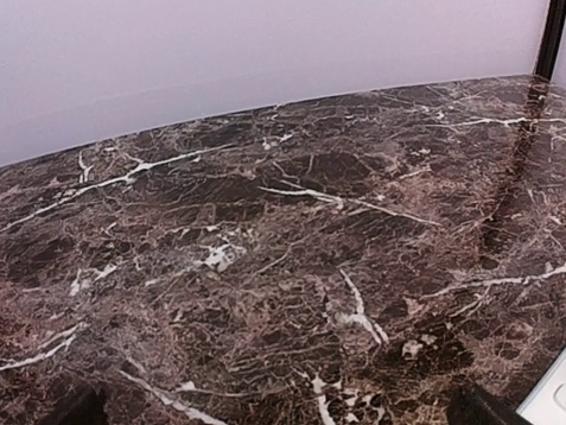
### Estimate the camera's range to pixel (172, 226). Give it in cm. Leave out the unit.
34

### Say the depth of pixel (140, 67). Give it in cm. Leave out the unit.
46

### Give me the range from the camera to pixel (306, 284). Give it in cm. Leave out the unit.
29

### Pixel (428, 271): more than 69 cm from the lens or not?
No

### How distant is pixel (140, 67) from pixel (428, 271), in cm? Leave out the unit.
40

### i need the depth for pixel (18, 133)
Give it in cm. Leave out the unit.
44

